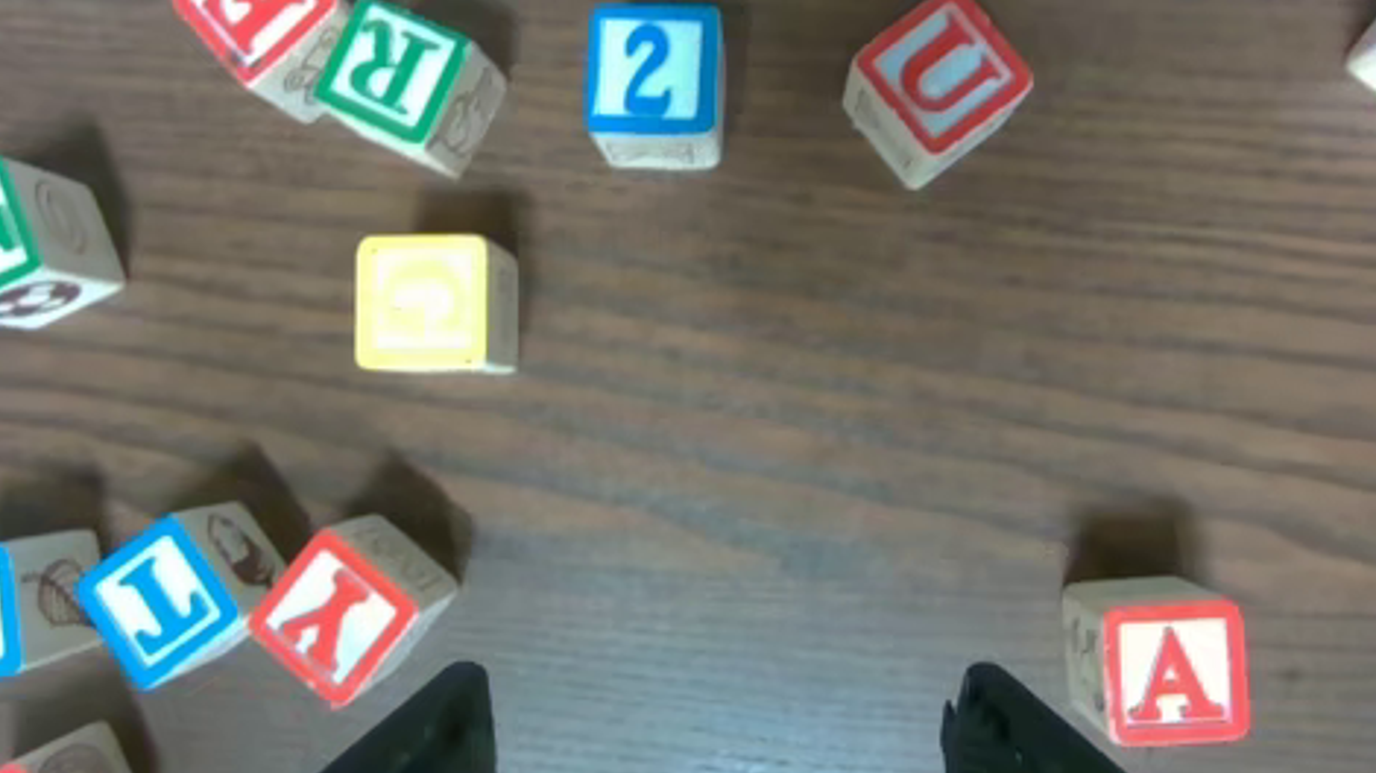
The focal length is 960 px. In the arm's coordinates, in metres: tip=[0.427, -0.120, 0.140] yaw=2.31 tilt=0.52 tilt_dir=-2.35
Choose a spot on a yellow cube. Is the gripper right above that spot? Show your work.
Yellow cube: at (434, 279)
Where the gripper would land: (723, 555)
Gap right in the image: about -0.066 m
Gap up in the image: about 0.064 m
Image right, in the arm's axes = (cos(yaw), sin(yaw)) = (cos(2.31), sin(2.31)) = (-0.674, 0.739)
Image up, in the arm's axes = (-sin(yaw), cos(yaw)) = (-0.739, -0.674)
Move = gap right * image right + gap up * image up = -0.066 * (-0.674, 0.739) + 0.064 * (-0.739, -0.674) = (-0.003, -0.092) m
Goal = tip + move = (0.427, -0.120) + (-0.003, -0.092) = (0.424, -0.212) m
Distance to move = sqrt((-0.003)^2 + (-0.092)^2) = 0.092 m
Lined up (within 0.02 m)? 0.092 >= 0.02, so no
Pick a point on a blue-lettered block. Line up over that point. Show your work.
Blue-lettered block: at (657, 42)
Where the gripper would land: (723, 555)
Gap right in the image: about -0.015 m
Gap up in the image: about 0.118 m
Image right, in the arm's axes = (cos(yaw), sin(yaw)) = (cos(2.31), sin(2.31)) = (-0.674, 0.739)
Image up, in the arm's axes = (-sin(yaw), cos(yaw)) = (-0.739, -0.674)
Move = gap right * image right + gap up * image up = -0.015 * (-0.674, 0.739) + 0.118 * (-0.739, -0.674) = (-0.077, -0.091) m
Goal = tip + move = (0.427, -0.120) + (-0.077, -0.091) = (0.350, -0.211) m
Distance to move = sqrt((-0.077)^2 + (-0.091)^2) = 0.119 m
Lined up already (within 0.02 m)? 0.119 >= 0.02, so no
